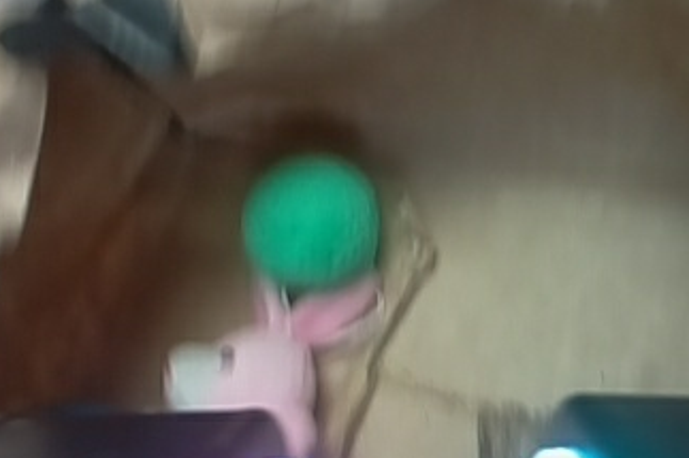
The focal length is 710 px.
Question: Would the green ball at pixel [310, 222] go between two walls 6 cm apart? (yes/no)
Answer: Yes.

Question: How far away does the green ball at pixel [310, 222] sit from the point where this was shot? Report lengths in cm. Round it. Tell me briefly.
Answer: Looks like 19 cm.

